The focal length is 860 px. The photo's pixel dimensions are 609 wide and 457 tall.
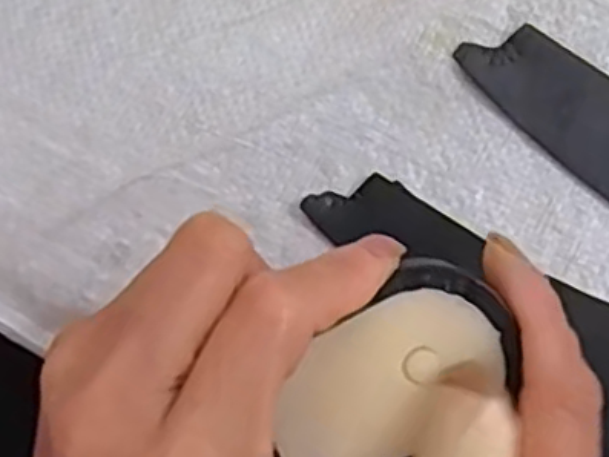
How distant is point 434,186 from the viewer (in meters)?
0.290

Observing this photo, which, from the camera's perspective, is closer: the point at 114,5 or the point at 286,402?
the point at 286,402

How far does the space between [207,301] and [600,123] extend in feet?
0.544

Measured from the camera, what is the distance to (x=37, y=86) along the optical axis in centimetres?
30.5

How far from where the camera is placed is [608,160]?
0.284 m

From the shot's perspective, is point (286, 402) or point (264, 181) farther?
point (264, 181)

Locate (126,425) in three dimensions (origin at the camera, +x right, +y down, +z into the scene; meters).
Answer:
(-0.034, 0.038, 0.180)

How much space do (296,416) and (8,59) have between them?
0.564ft

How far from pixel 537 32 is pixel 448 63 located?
0.034 metres

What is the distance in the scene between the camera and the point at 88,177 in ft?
0.980

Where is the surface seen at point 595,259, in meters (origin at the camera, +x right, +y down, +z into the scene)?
(0.097, 0.011, 0.282)

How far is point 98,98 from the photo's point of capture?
0.302 meters

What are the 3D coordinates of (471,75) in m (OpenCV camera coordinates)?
(0.058, -0.053, 0.293)

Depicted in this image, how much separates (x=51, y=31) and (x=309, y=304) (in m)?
0.177

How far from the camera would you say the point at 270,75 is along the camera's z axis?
29.8cm

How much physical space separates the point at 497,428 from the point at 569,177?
12.1cm

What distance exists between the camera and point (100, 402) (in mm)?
184

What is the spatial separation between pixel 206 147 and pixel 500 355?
13.4cm

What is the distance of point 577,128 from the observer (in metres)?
0.286

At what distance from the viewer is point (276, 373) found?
179 millimetres
